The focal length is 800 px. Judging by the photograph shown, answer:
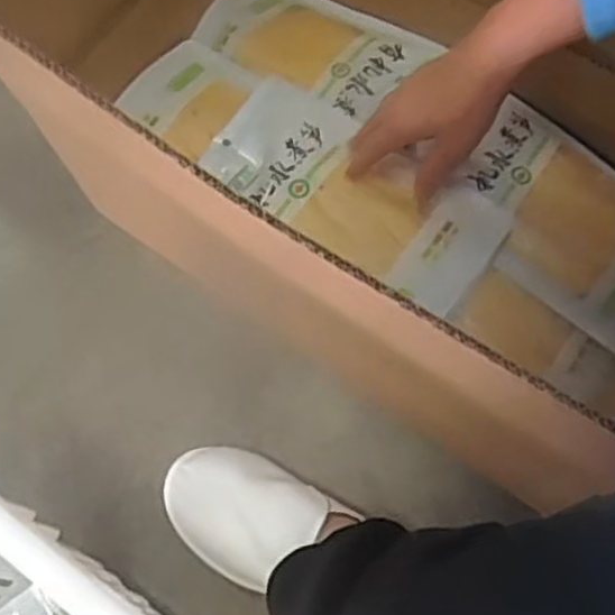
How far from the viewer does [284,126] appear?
683mm

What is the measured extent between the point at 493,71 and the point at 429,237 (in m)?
0.155

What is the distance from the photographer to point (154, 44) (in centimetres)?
75.8

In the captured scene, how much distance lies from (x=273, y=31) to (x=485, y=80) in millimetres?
311

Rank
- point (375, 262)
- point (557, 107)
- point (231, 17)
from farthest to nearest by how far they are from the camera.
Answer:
point (231, 17) > point (557, 107) > point (375, 262)

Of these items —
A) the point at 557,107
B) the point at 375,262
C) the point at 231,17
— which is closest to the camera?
the point at 375,262

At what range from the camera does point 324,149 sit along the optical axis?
2.198 feet

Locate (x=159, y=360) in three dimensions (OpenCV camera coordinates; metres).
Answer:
(-0.138, 0.049, 0.760)

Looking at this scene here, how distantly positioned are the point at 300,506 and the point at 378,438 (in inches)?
4.65

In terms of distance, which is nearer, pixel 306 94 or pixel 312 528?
pixel 312 528

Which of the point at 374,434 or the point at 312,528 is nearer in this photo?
the point at 312,528

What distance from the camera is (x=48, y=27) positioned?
0.669 meters

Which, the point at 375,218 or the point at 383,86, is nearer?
the point at 375,218

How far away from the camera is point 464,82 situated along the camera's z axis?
1.720ft

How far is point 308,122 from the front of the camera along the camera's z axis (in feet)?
2.248

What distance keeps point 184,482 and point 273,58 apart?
1.293ft

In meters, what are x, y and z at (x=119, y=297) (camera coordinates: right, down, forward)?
(-0.186, -0.011, 0.800)

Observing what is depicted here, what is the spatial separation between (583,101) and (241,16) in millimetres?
336

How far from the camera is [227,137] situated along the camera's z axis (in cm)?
68.1

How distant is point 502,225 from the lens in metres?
0.646

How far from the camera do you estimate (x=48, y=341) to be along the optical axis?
0.805 metres

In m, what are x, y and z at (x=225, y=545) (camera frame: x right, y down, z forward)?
(-0.066, 0.190, 0.657)

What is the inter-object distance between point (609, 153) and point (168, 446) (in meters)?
0.489
